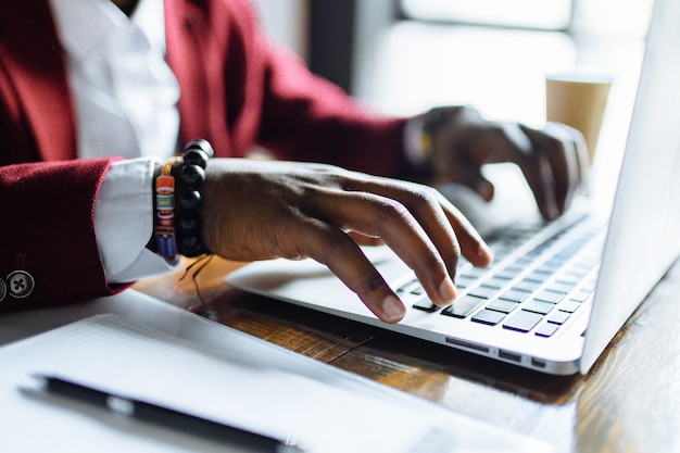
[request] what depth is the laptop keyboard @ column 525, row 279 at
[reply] 77.3 cm
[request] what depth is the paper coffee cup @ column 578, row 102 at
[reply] 107.1 cm
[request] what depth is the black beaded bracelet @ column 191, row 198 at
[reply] 76.2 cm
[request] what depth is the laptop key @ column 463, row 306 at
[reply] 71.3 cm
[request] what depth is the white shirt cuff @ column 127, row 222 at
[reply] 75.9 cm
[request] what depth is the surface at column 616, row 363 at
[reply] 67.9 cm
